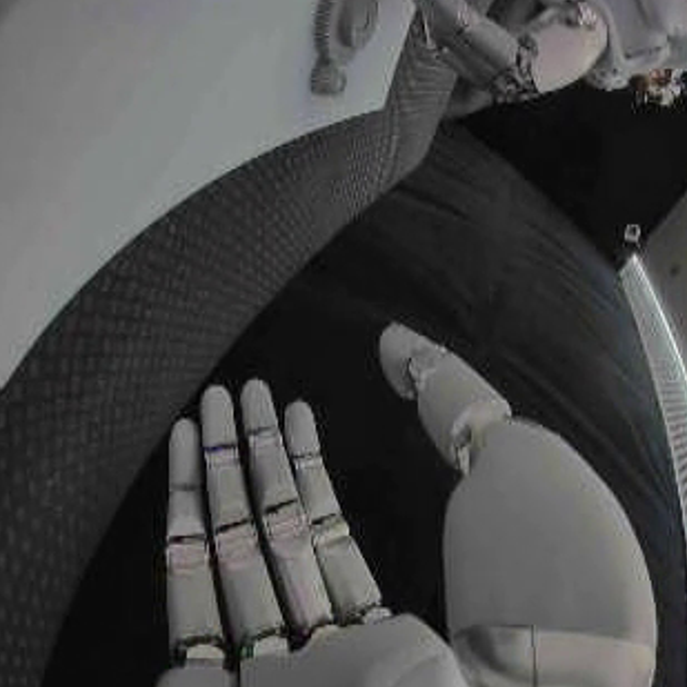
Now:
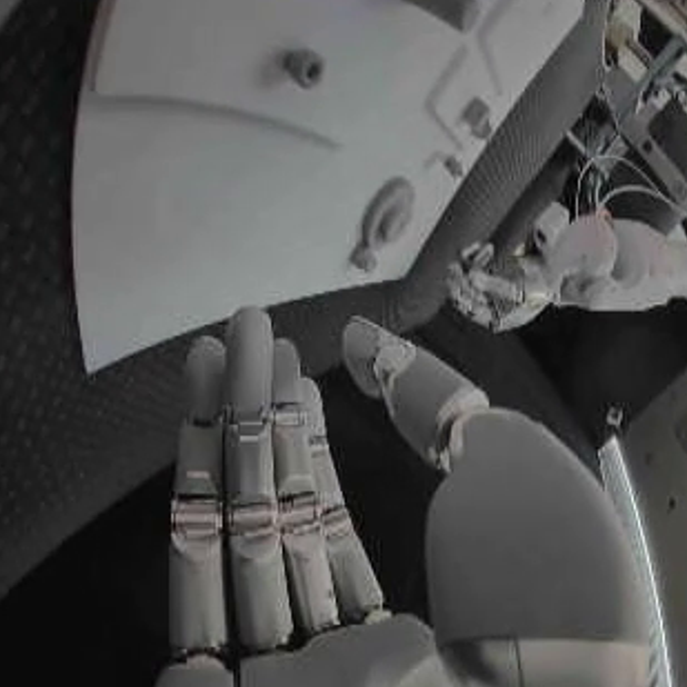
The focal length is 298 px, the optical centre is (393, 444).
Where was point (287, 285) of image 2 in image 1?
[235, 140]
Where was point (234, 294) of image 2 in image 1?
[162, 175]
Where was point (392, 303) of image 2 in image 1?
[375, 145]
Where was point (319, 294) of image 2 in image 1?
[281, 145]
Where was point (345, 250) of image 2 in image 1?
[302, 77]
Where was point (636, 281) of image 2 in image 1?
[663, 55]
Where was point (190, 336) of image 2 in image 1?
[121, 259]
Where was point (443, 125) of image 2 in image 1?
out of view
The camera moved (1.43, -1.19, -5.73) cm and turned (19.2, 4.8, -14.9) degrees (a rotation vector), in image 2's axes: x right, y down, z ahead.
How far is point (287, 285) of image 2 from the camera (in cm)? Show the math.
Same point in image 1: (235, 140)
Lens distortion: too large to triangulate
Depth: about 21.8 cm
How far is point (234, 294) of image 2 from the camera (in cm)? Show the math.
Same point in image 1: (162, 175)
Lens distortion: too large to triangulate
Depth: about 17.7 cm
